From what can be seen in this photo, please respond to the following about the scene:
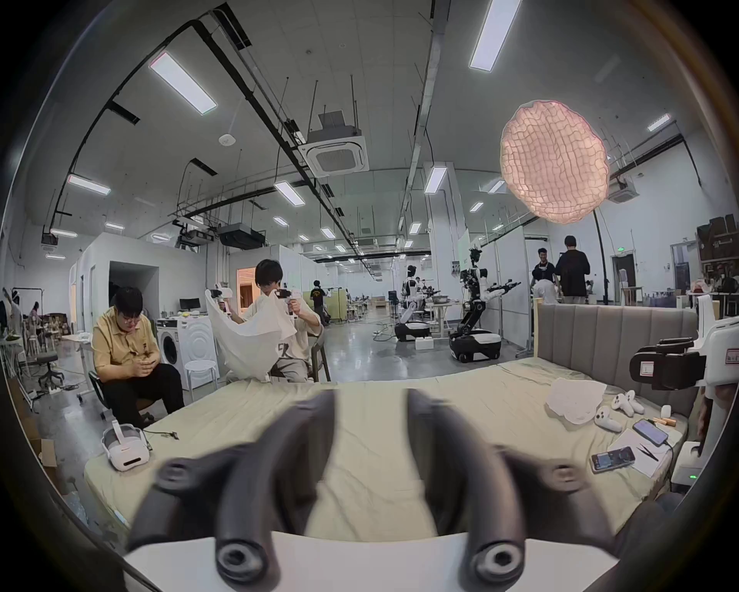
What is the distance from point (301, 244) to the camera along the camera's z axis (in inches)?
315.39

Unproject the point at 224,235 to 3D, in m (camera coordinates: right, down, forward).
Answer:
(-4.667, -1.957, 5.815)

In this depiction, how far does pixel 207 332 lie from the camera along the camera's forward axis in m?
2.21

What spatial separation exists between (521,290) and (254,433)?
3.33 meters

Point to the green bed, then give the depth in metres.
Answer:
(368, 460), 0.522 metres

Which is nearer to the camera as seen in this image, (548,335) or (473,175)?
(548,335)

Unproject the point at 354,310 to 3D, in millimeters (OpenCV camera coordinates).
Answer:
(-535, 490, 7603)

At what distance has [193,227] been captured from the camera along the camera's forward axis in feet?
18.13

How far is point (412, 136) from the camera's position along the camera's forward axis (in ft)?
15.20

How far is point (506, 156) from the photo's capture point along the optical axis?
1159 mm

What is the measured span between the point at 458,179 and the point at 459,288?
3782 millimetres

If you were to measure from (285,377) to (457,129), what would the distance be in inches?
243.73

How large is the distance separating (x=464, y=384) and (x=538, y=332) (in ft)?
2.17

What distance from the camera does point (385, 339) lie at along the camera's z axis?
15.710 ft

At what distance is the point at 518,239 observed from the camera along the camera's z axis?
8.454 ft

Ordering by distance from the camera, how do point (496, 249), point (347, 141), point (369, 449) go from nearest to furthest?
1. point (369, 449)
2. point (347, 141)
3. point (496, 249)

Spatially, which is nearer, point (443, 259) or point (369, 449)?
point (369, 449)

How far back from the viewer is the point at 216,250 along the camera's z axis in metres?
6.38
